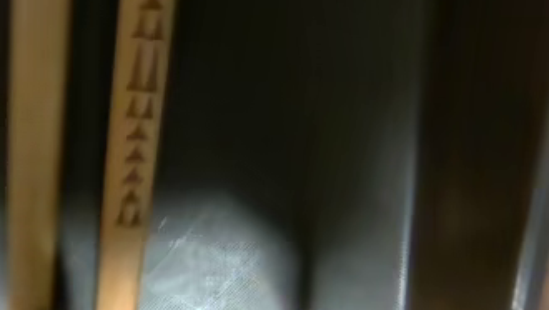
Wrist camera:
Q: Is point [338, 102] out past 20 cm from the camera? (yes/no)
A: No.
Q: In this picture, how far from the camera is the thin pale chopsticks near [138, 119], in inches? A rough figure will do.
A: 3 in.
